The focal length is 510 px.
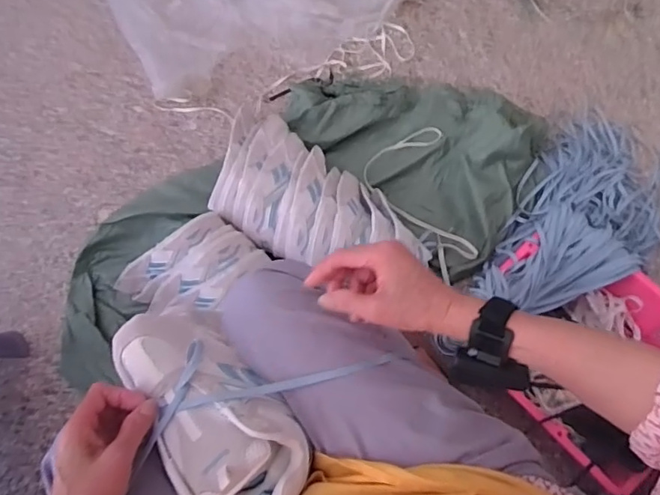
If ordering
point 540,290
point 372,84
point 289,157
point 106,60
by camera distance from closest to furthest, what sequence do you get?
point 540,290 < point 289,157 < point 372,84 < point 106,60

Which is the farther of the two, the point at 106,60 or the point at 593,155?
the point at 106,60

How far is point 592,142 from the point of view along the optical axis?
1042mm

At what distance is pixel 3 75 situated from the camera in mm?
1305

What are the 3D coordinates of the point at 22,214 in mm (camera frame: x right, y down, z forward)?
(-638, -67, 1125)

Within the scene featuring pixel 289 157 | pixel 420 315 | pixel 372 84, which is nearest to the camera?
pixel 420 315

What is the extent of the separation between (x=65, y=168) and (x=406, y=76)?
2.550 feet

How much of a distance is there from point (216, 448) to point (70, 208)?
0.828m

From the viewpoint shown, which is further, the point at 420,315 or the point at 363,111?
the point at 363,111

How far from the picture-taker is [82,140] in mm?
1166

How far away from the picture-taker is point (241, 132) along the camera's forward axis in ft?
3.293

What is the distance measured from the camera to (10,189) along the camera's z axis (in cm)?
116.3

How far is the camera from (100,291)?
101.5cm

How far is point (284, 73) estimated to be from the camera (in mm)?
1208

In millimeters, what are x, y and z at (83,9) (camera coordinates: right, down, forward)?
(-598, -580, 1332)

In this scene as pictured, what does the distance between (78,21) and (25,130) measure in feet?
0.992

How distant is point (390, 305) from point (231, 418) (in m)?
0.172

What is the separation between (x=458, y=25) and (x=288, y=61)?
15.80 inches

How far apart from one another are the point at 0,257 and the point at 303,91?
699mm

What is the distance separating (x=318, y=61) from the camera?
1.215 meters

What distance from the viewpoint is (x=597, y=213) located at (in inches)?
37.90

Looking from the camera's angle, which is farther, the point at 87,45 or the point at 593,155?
the point at 87,45

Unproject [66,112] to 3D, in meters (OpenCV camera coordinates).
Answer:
(-0.582, -0.297, 1.201)
